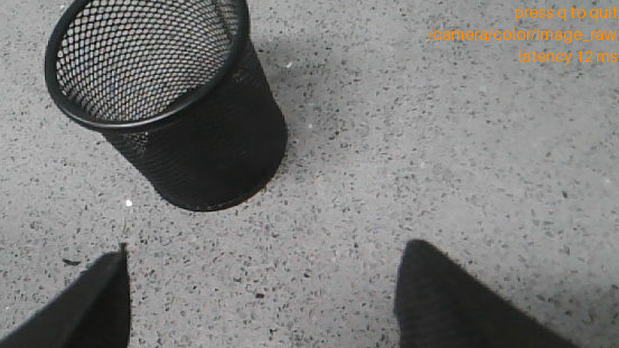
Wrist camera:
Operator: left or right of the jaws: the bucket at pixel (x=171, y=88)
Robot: left
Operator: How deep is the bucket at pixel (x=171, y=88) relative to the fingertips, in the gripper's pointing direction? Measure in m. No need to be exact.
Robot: 0.20
